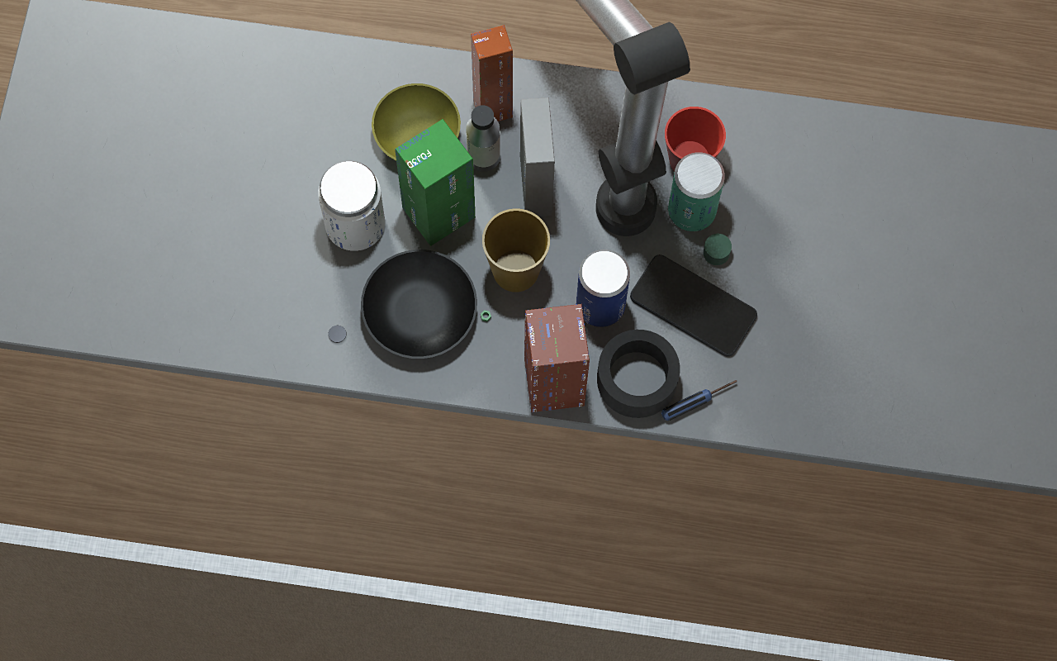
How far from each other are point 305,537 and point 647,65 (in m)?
1.484

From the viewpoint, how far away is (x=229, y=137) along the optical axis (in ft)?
9.282

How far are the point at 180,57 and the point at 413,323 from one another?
516 millimetres

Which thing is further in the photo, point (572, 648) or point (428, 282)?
point (428, 282)

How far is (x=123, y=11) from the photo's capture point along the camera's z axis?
289.2cm

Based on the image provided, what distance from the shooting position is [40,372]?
3.640m

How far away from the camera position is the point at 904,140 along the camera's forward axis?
2.836 meters

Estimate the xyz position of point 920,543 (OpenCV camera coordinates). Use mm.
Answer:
(677, 367, 3551)

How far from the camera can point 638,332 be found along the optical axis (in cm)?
268.9

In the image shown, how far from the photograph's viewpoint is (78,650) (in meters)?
2.819

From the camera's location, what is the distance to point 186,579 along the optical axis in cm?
223.6

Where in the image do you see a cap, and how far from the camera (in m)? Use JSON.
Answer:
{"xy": [717, 249], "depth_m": 2.753}

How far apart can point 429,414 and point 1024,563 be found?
1.062 meters

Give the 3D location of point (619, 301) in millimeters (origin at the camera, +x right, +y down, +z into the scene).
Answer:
(118, -38, 2665)

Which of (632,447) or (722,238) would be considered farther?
(632,447)

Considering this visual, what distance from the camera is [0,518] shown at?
11.653 ft

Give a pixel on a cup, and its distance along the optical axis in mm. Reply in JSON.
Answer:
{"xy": [694, 134], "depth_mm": 2813}

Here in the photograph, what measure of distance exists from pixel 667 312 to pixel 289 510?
1070mm

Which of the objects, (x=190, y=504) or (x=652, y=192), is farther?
(x=190, y=504)
